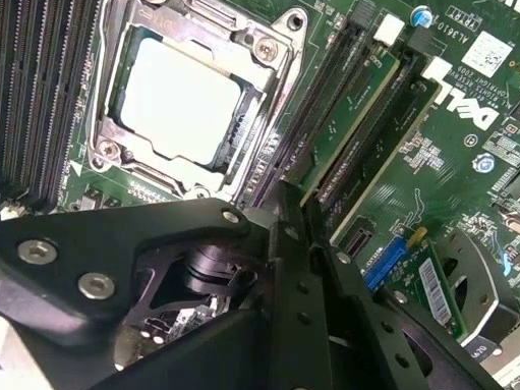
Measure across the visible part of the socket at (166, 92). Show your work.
Actual size ≈ 7.8 cm
Edge pixels: (98, 82), (282, 109)
Size in pixels = √((282 - 98)² + (109 - 82)²) = 186 px
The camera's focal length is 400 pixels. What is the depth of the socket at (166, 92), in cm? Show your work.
Distance = focal length · actual size / size in pixels = 400 · 7.8 / 186 = 16.8 cm
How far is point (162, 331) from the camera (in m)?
0.233
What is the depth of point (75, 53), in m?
0.164
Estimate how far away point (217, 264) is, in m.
0.112
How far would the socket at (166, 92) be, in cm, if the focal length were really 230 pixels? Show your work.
Distance = focal length · actual size / size in pixels = 230 · 7.8 / 186 = 9.6 cm
